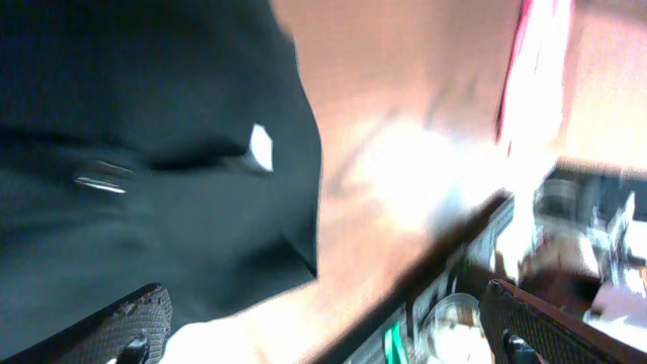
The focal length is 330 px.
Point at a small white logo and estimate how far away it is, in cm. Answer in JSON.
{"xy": [259, 147], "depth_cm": 21.2}
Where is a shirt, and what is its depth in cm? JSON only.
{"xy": [152, 152], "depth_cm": 17.0}
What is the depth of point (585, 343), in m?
0.06
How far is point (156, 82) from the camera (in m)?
0.16
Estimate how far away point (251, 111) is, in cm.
20.2
